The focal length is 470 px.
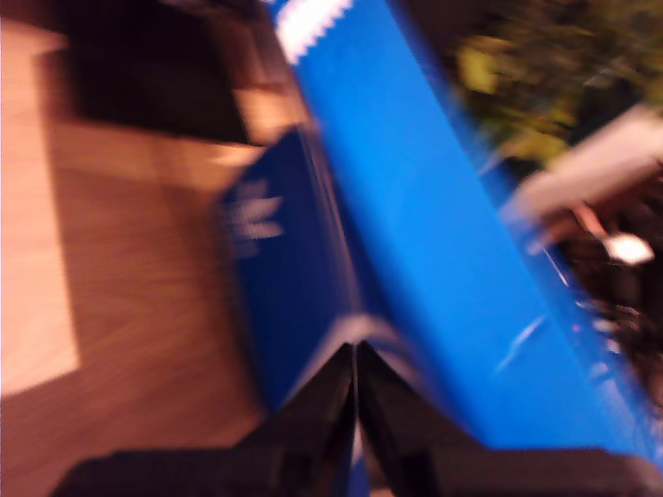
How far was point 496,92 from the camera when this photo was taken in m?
0.66

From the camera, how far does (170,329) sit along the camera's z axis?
33.5 centimetres

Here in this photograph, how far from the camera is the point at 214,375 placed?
13.43 inches

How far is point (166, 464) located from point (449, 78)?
65.0cm

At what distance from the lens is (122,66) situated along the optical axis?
1.368 feet

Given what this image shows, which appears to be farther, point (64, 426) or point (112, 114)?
point (112, 114)

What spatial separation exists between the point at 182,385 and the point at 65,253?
0.12 meters

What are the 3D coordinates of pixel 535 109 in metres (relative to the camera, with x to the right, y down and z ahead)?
(0.296, -0.231, 0.728)

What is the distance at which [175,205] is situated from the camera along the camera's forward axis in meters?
0.39

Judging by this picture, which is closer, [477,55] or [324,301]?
[324,301]

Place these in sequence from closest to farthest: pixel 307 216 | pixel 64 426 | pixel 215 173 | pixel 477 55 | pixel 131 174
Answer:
pixel 64 426, pixel 307 216, pixel 131 174, pixel 215 173, pixel 477 55

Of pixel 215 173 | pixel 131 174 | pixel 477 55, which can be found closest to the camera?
pixel 131 174

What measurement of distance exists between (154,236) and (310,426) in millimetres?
314

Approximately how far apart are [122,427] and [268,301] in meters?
0.13

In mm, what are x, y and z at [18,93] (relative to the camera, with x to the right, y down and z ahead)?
(-238, -121, 344)

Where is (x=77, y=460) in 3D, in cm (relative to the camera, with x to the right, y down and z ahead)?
(-14.8, 11.3, 26.2)

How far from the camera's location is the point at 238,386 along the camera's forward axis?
1.145ft

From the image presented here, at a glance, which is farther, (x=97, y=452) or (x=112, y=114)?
(x=112, y=114)

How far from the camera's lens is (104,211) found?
0.35m

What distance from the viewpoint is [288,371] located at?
1.102 feet

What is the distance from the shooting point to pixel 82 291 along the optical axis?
308mm

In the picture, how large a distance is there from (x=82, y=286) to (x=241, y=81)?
0.31 m

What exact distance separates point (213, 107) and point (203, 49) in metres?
0.08
